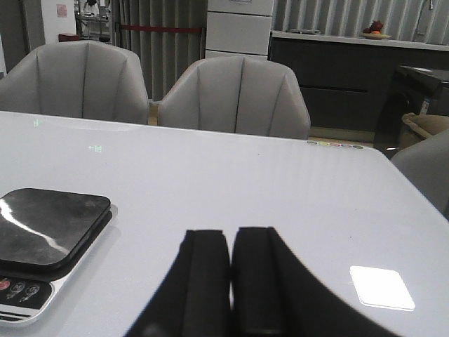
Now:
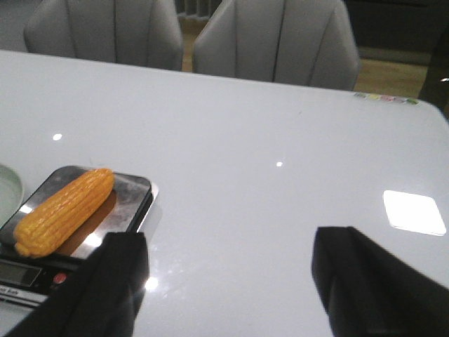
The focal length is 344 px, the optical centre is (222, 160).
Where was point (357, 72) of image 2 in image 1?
[308, 129]
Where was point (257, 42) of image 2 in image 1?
[218, 104]
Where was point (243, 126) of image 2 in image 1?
[205, 164]
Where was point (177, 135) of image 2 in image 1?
[139, 170]
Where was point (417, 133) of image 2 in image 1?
[365, 169]
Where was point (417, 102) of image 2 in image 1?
[363, 147]
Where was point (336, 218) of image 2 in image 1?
[295, 233]
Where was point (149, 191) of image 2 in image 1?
[108, 207]
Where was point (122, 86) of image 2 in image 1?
[87, 134]
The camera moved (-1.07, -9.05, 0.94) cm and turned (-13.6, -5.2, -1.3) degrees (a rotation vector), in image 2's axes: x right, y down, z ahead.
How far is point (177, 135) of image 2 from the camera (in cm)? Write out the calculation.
In image 1: (139, 170)
Lens distortion: small
With the camera's turn undone = (139, 170) rotated by (13.6, 5.2, 1.3) degrees = (171, 86)
Parallax in y = 86 - 135 = -49 px
Pixels from centre = 86 - 160 = -74 px
Depth = (focal length · move down - pixels from centre · move ahead) / parallax = (344 · (-9.05) - (-74) · 0.94) / (-49) = (-3113.2 - (-69.56)) / (-49) = -3043.64 / (-49) = 62.1 cm
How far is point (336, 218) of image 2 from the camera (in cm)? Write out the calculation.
In image 1: (295, 233)
Lens distortion: small
With the camera's turn undone = (295, 233) rotated by (13.6, 5.2, 1.3) degrees = (326, 153)
Parallax in y = 153 - 218 = -65 px
Pixels from centre = 153 - 160 = -7 px
Depth = (focal length · move down - pixels from centre · move ahead) / parallax = (344 · (-9.05) - (-7) · 0.94) / (-65) = (-3113.2 - (-6.58)) / (-65) = -3106.62 / (-65) = 47.8 cm
